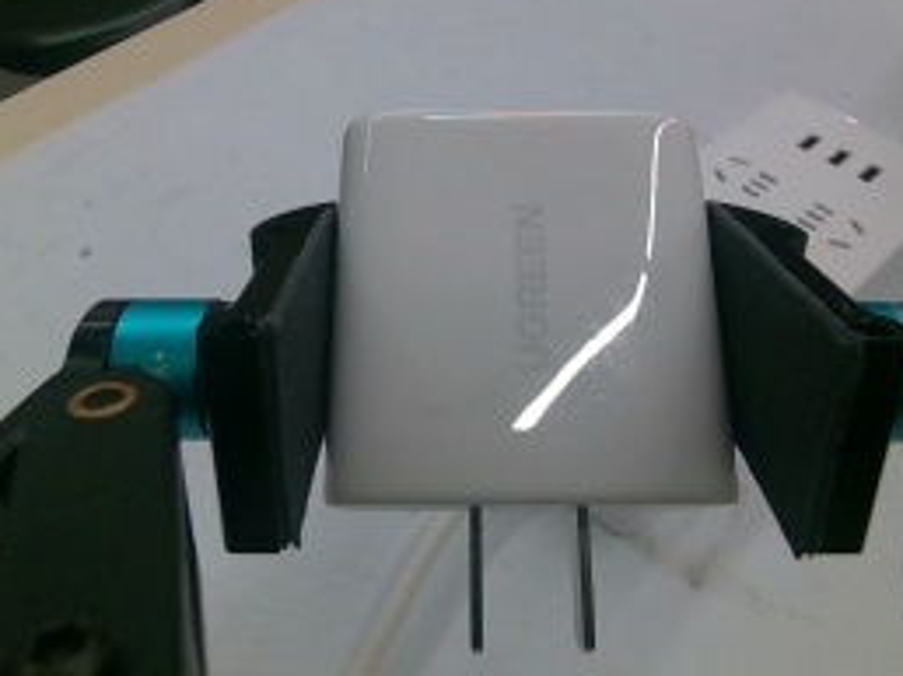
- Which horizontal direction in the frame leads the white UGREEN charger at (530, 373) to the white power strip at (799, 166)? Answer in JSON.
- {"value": "right"}
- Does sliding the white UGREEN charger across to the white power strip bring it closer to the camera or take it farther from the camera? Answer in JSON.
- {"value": "farther"}
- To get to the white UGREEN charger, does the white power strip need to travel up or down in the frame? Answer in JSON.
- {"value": "down"}
